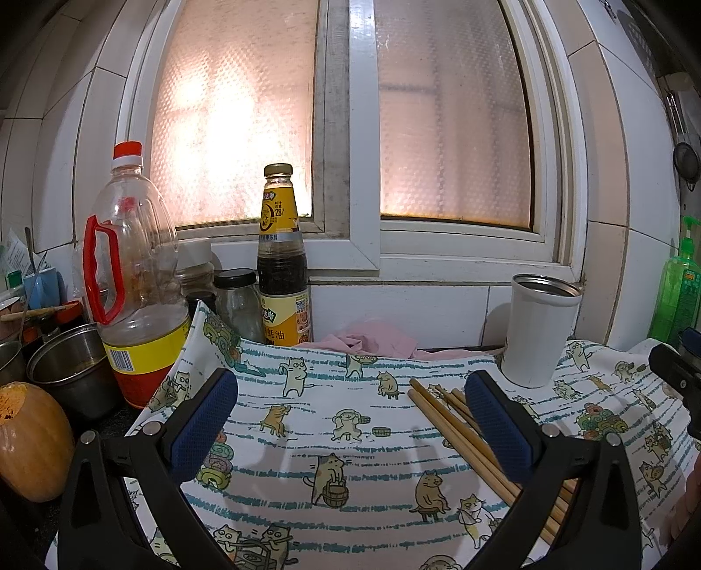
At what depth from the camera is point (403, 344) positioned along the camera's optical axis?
335mm

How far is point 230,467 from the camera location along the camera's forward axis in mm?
165

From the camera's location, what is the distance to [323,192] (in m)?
0.344

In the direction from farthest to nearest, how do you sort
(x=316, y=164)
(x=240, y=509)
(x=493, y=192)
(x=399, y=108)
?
(x=493, y=192)
(x=399, y=108)
(x=316, y=164)
(x=240, y=509)

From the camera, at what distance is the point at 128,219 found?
16.7cm

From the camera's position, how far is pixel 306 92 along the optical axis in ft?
1.006

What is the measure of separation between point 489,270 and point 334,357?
250 mm

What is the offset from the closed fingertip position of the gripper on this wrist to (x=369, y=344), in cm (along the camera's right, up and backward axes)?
(2.6, -2.7, -19.2)

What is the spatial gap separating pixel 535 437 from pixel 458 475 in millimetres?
148

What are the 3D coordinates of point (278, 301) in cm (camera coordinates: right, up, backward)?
(-7.8, -1.0, -29.7)

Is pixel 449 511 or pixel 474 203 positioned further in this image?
pixel 474 203

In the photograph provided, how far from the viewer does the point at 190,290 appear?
0.282m

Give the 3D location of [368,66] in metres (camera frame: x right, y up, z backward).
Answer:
(0.027, 0.301, -0.265)

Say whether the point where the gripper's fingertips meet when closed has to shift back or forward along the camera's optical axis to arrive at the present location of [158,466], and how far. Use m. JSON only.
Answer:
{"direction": "back", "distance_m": 0.084}

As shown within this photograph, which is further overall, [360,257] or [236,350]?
[360,257]

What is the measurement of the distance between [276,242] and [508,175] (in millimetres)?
405

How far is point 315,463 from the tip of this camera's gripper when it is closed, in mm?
114

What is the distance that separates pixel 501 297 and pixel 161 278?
419 millimetres

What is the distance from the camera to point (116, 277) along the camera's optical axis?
167mm

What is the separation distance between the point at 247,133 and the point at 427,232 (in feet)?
1.035

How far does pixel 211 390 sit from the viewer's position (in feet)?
0.277

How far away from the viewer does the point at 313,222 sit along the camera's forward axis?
0.360 meters

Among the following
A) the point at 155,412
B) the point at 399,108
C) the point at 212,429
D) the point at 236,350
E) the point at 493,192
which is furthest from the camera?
the point at 493,192

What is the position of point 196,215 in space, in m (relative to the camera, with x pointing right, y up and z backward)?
(-0.246, 0.126, -0.377)

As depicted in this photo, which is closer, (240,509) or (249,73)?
(240,509)

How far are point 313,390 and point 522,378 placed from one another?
0.239 meters

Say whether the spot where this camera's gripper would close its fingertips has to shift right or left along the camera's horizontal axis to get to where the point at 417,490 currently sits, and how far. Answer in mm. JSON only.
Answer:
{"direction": "right", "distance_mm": 51}
